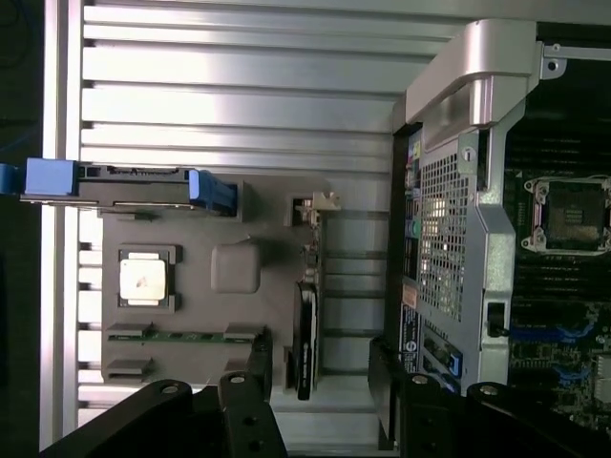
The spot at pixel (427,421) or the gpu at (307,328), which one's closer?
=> The spot at pixel (427,421)
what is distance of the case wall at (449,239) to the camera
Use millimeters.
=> 263 mm
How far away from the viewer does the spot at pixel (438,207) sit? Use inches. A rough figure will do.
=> 11 in
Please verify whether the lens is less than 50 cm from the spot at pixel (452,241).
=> Yes
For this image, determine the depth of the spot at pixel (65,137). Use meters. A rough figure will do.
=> 0.37 m
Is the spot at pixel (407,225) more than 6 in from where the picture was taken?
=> Yes
